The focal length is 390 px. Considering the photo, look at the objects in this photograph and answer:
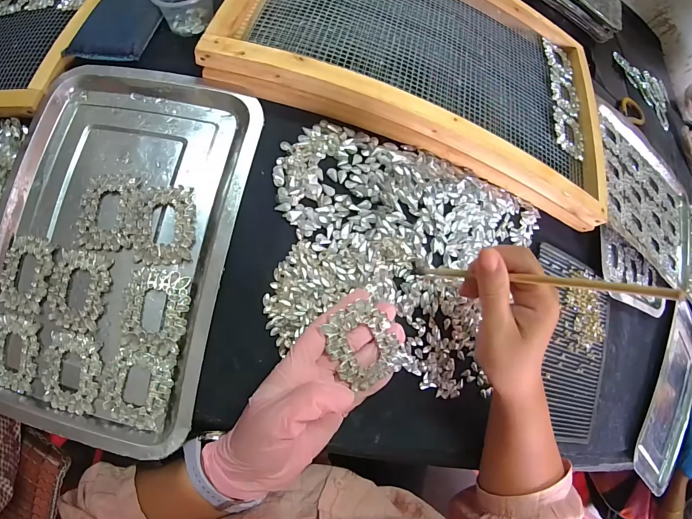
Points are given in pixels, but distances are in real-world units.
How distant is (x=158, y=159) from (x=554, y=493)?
442 mm

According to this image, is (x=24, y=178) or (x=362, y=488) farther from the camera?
(x=362, y=488)

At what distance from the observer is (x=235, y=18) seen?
0.882 feet

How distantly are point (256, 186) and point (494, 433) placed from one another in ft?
0.903

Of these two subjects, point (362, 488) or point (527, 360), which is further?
point (362, 488)

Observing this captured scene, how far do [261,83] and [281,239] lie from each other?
0.133m

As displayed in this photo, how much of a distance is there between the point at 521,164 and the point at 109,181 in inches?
13.94

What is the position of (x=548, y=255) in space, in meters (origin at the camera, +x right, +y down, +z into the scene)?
(0.217, -0.011, 0.372)

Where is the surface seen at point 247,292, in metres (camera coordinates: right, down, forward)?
(-0.073, 0.023, 0.277)

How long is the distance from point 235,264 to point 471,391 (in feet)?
0.753

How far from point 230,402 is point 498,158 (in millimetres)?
311

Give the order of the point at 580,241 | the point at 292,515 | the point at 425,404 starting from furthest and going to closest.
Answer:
the point at 580,241 → the point at 425,404 → the point at 292,515

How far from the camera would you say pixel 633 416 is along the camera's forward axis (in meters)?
0.397

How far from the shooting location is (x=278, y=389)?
22.3 cm

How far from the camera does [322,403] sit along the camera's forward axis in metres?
0.209

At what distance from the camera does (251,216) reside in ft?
0.950

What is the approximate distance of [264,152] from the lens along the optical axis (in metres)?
0.300

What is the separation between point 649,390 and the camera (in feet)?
1.368

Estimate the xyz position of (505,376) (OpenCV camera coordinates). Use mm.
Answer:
(110, 75, 236)

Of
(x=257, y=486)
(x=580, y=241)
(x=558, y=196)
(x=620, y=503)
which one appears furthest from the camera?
(x=620, y=503)

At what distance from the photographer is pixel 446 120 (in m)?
0.308

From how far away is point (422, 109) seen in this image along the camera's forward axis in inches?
11.88

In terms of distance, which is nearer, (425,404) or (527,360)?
(527,360)
